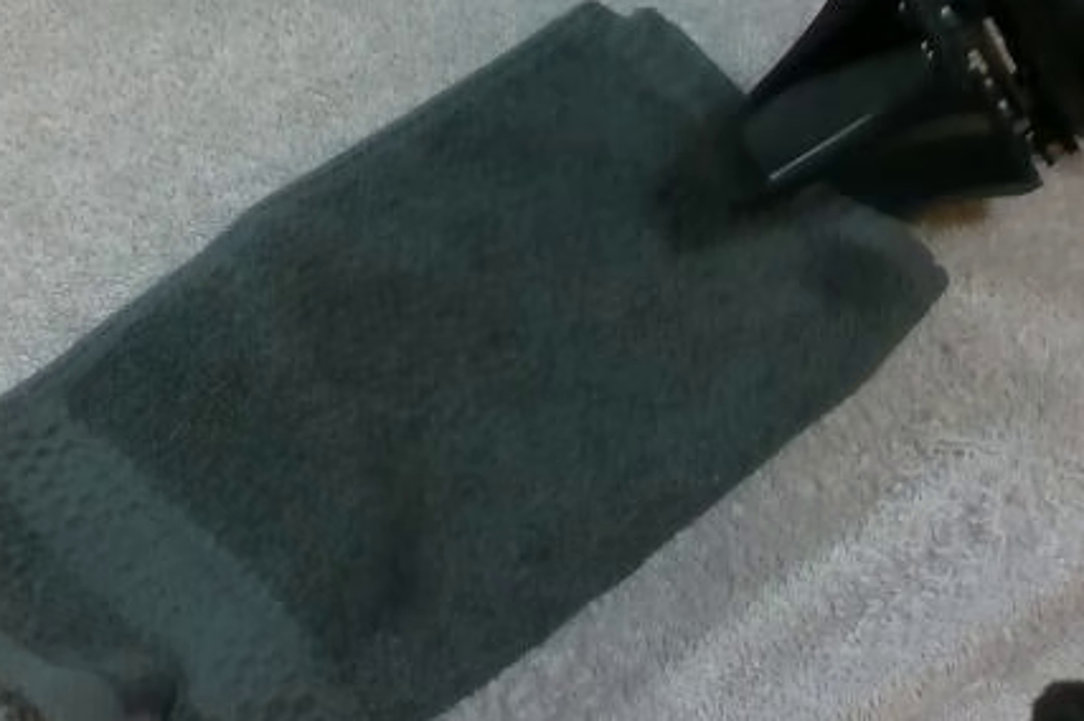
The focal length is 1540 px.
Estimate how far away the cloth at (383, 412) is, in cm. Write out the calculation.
Real span ≈ 14.1 cm
Opposite edges: (232, 228), (558, 624)
Apparent span = √((558 − 232)² + (624 − 228)²) = 513 px
Depth = focal length × real span ÷ apparent span = 1540 × 14.1 ÷ 513 = 42.3 cm
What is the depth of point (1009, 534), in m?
0.44
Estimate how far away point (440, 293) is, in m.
0.43
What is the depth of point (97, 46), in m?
0.44
